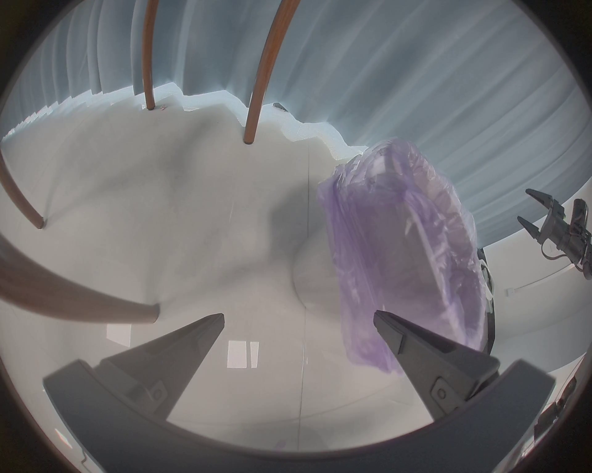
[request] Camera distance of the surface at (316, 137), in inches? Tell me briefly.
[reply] Roughly 20.3 inches from the viewpoint.
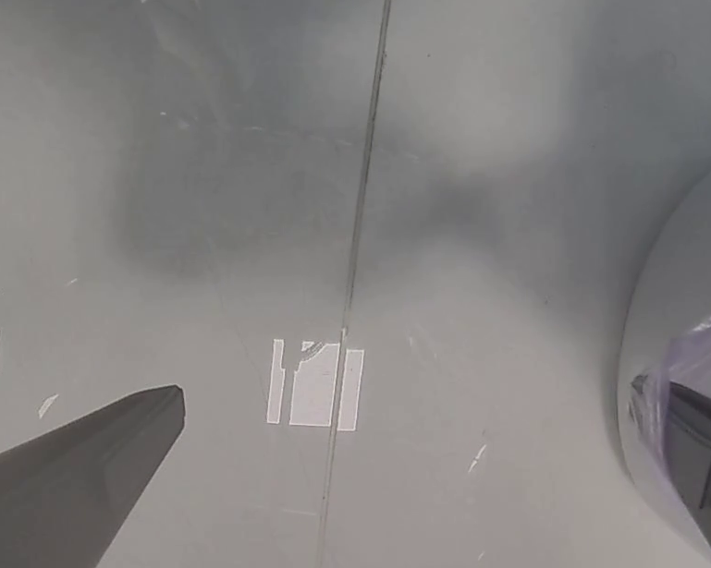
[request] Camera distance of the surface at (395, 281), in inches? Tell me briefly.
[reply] Roughly 6.5 inches from the viewpoint.
